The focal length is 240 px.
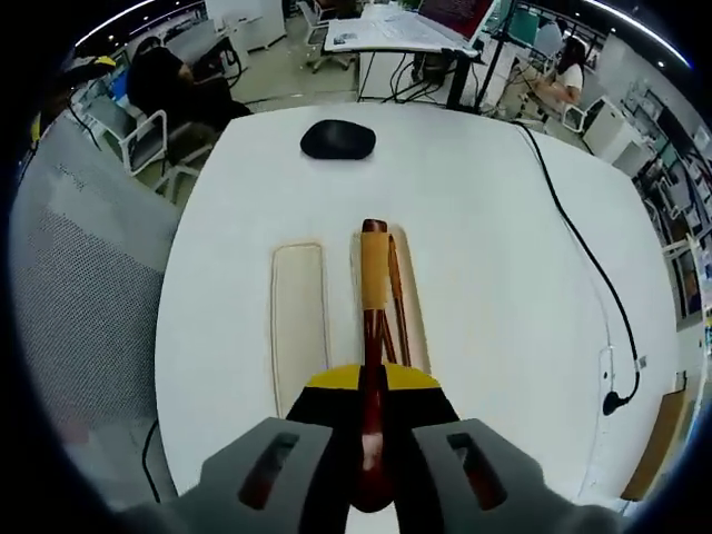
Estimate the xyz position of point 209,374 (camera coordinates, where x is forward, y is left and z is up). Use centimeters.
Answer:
(17.4, 15.9, -11.5)

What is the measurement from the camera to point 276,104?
5.359 ft

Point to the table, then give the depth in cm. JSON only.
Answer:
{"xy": [490, 234], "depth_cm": 24.6}

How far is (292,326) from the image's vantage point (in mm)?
199

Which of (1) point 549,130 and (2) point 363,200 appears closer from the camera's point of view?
(2) point 363,200

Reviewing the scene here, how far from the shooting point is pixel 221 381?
17.3cm

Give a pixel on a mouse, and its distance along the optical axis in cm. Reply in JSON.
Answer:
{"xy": [337, 140], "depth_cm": 26.9}

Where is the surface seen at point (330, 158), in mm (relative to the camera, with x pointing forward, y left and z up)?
(281, 49, 130)

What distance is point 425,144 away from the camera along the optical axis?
30.4 cm

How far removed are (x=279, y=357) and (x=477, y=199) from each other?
0.282m

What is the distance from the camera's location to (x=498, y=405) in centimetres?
17.0

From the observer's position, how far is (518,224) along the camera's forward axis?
254mm

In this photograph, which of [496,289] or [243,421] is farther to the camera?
[496,289]

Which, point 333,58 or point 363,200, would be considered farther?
point 333,58

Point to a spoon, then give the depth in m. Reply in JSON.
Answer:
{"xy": [374, 323], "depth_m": 0.128}

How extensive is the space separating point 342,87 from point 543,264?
224.6cm

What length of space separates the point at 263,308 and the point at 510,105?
2.662 meters

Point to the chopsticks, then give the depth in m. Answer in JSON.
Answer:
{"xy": [401, 318], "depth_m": 0.198}

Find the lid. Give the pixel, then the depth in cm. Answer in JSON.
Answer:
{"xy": [297, 325], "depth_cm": 20.0}

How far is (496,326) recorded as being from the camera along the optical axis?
203 millimetres

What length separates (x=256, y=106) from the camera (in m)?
1.639

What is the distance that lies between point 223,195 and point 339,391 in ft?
0.954
